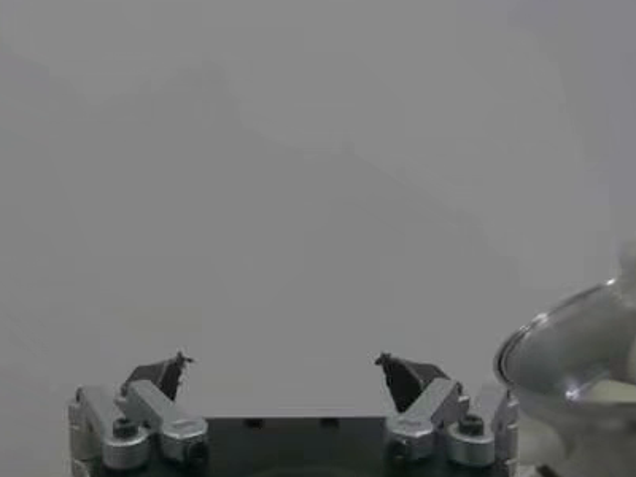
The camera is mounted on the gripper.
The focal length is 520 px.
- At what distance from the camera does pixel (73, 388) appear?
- 65.7 centimetres
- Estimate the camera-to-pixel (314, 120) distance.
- 64.7 centimetres
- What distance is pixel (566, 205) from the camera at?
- 65.3 centimetres
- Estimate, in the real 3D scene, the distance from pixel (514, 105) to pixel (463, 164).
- 9.0 centimetres
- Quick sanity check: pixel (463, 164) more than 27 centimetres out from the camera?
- yes
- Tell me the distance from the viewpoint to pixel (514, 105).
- 64.9 centimetres
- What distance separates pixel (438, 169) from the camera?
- 64.8 centimetres
